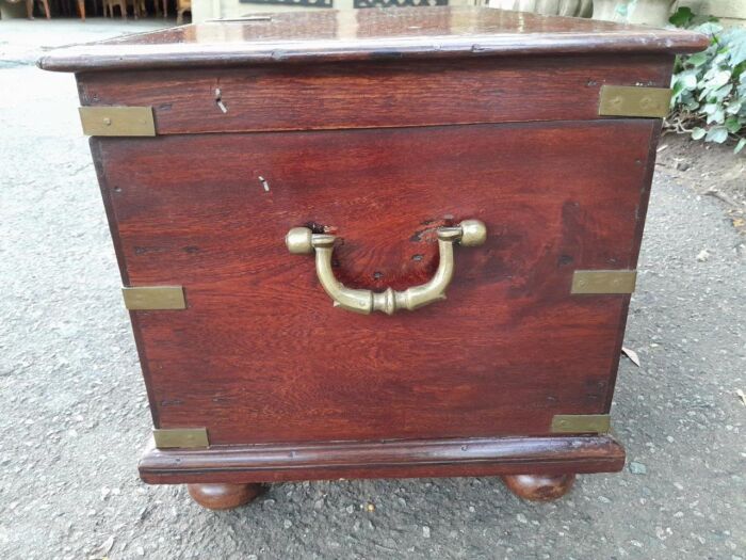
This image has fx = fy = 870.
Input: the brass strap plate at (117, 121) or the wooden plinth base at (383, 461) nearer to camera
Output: The brass strap plate.
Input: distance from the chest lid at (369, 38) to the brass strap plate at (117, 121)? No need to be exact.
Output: Roughly 0.22 m.
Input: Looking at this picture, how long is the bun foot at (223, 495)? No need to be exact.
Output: Roughly 0.07 m.
